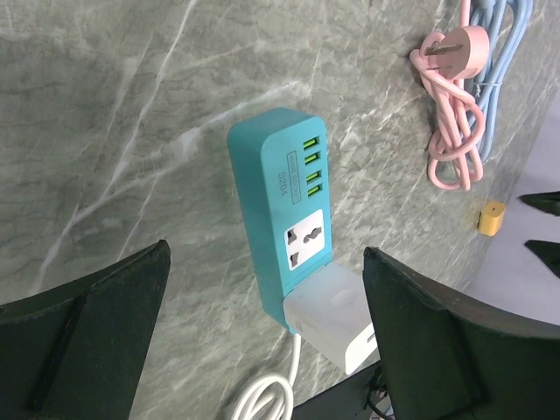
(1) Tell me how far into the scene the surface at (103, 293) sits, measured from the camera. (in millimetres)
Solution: 95 millimetres
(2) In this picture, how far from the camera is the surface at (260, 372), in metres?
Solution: 0.301 metres
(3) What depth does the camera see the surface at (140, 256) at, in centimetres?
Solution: 12.3 centimetres
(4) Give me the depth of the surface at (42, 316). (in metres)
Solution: 0.073 metres
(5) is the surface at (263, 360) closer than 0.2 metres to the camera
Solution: no
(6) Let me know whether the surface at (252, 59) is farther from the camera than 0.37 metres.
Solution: no
